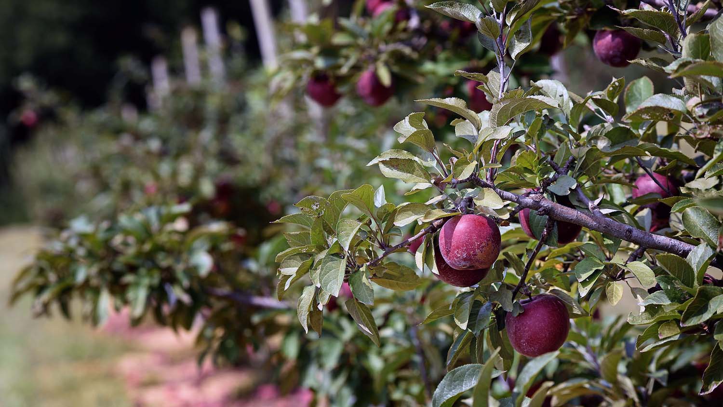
(1) Can you estimate how far the green leaf near (518,108) is from the ripe red apple near (539,325) in centimetres? Digits only.
Solution: 27
(2) Does the ripe red apple near (539,325) fit in 4 centimetres of space side to side?
Solution: No.
(3) how big is the green leaf near (518,108) lengthwise
Give it in centimetres. Digits only.
Solution: 8
(4) Could you estimate how far the thick branch near (591,220) is from the camera in centimetres? Digits only.
Solution: 98
